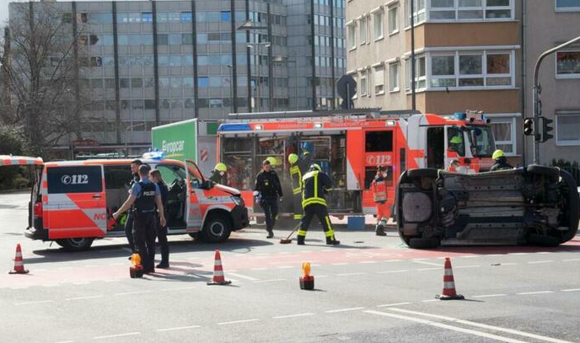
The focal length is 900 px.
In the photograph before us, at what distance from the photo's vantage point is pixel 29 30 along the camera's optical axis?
69470mm

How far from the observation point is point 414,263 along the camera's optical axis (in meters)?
14.9

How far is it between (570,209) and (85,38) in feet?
223

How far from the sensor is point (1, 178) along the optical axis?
64.6 m

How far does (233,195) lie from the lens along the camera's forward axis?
19831mm

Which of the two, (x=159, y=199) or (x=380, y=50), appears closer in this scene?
(x=159, y=199)

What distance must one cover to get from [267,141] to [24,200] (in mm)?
28105

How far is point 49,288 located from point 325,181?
723 cm

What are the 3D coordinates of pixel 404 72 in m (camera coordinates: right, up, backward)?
(5.29, 4.61, -41.86)

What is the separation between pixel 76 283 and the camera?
1353 centimetres

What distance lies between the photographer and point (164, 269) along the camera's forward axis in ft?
49.6

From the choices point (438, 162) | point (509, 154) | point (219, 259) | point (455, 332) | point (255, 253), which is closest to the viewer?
point (455, 332)

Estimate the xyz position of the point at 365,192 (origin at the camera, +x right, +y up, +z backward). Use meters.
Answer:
(1.95, -0.54, -23.34)

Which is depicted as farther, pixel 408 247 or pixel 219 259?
pixel 408 247

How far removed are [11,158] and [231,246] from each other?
15.6ft

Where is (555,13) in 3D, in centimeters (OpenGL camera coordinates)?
(1160, 693, -3951)

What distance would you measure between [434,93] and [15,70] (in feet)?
137

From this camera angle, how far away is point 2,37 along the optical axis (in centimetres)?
6897

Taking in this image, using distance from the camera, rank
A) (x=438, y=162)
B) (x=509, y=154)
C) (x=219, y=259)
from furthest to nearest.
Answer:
(x=509, y=154), (x=438, y=162), (x=219, y=259)

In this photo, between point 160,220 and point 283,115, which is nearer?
point 160,220

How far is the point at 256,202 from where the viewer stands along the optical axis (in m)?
23.9

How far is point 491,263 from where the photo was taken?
14.6m

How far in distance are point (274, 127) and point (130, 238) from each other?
28.7 feet
